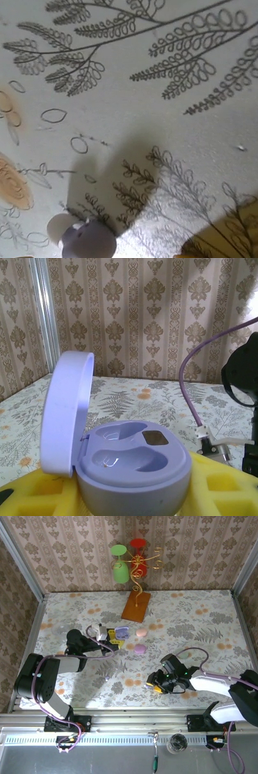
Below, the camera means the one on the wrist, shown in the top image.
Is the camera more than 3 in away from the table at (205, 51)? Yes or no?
No.
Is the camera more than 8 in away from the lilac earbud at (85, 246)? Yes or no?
No.
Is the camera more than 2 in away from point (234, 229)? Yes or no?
Yes.
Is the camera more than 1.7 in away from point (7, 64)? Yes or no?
Yes.
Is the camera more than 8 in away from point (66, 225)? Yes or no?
No.
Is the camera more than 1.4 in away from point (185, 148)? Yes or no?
Yes.
